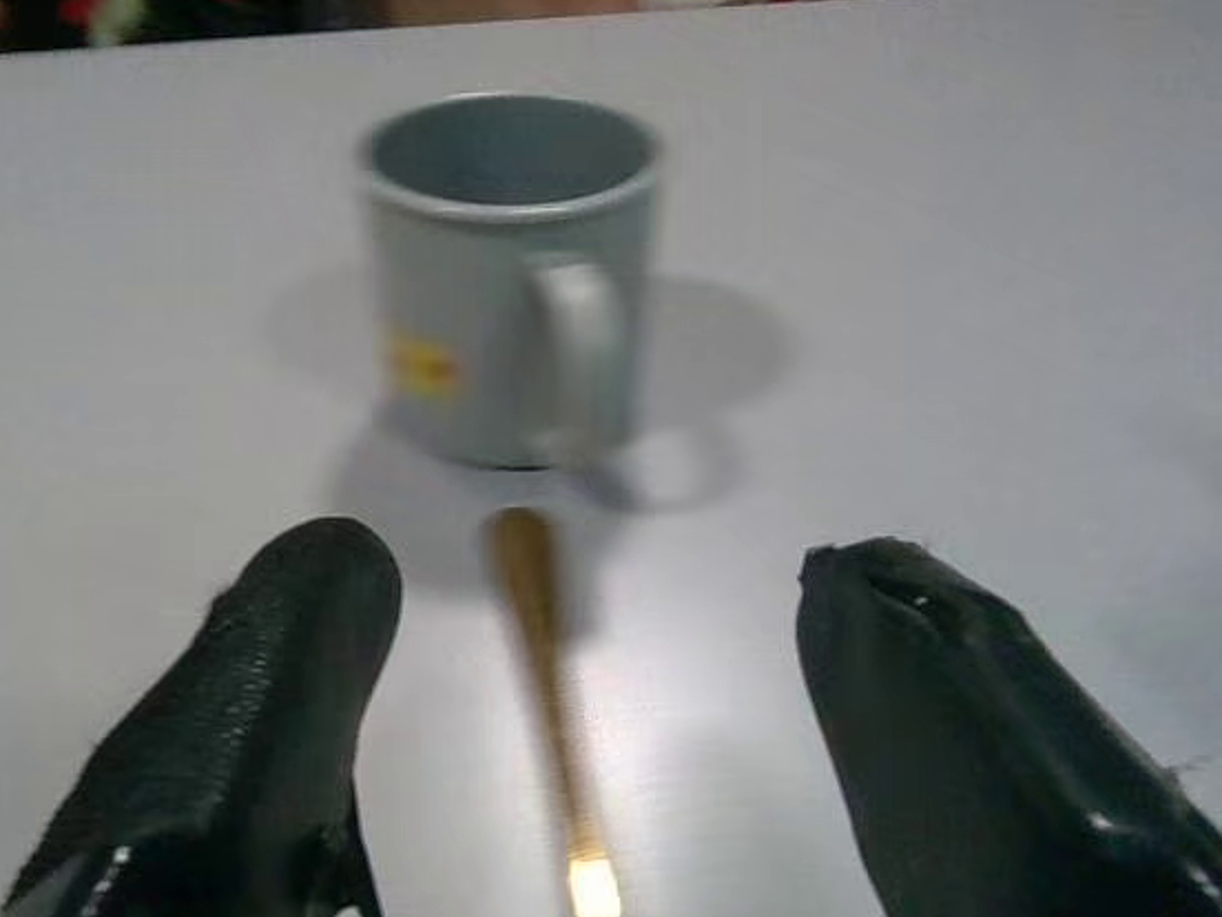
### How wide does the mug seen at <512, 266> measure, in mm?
68

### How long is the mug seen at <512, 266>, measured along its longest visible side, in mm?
107

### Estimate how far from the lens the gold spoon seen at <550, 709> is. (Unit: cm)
20.1

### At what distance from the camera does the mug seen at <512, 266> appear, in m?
0.205

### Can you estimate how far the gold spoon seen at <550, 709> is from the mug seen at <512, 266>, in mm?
99

